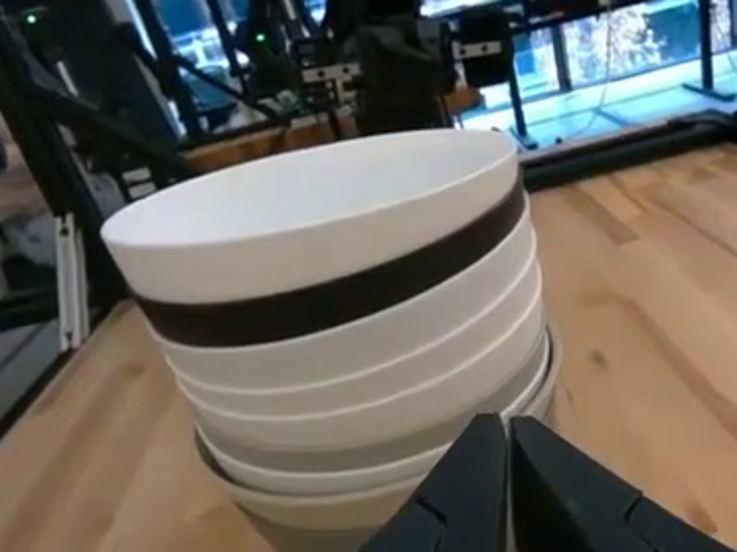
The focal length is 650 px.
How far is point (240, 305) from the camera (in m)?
0.185
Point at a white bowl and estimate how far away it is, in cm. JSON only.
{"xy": [404, 173], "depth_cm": 28.5}
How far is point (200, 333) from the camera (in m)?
0.195
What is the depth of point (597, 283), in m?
0.493
